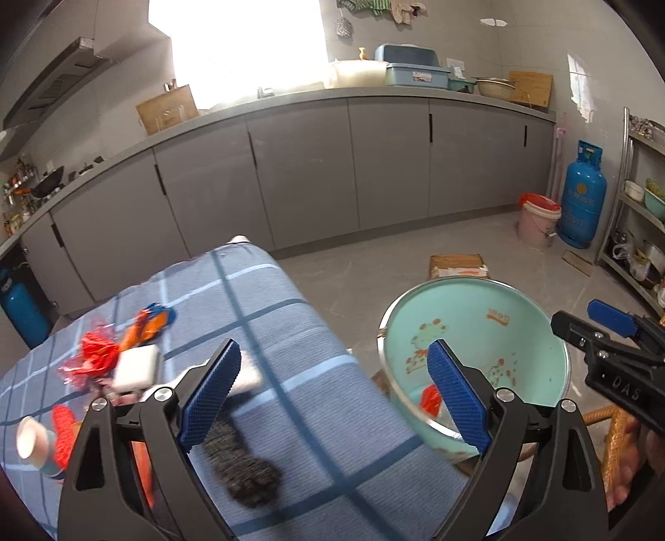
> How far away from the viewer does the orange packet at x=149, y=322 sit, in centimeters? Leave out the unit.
26.6
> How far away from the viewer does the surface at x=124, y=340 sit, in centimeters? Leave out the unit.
23.0
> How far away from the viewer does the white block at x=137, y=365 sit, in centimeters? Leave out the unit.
20.2
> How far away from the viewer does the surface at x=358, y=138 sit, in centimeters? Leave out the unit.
100.6
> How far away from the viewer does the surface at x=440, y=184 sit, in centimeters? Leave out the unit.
122.6
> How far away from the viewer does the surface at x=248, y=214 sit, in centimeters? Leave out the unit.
109.4
